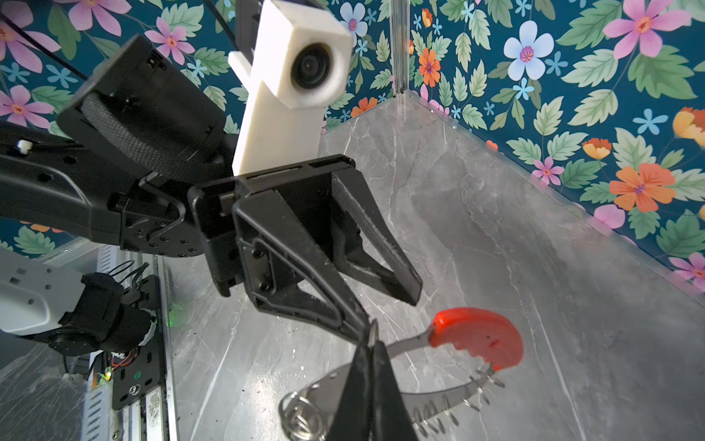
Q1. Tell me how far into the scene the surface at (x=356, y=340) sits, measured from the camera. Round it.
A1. 0.10 m.

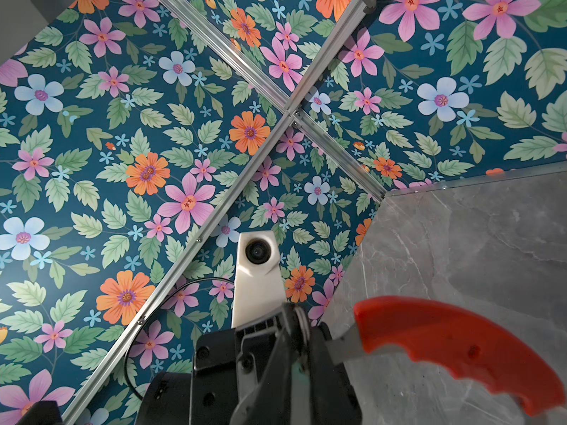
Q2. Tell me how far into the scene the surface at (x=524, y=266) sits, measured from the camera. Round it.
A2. 0.32 m.

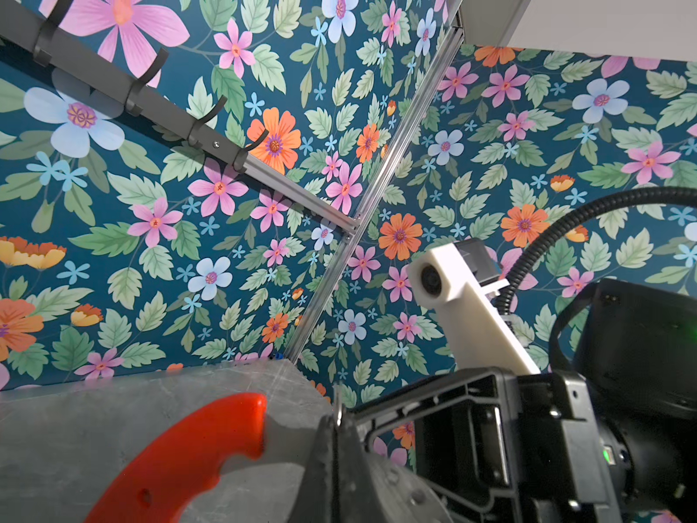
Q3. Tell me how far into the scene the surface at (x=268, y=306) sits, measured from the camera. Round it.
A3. 0.71 m.

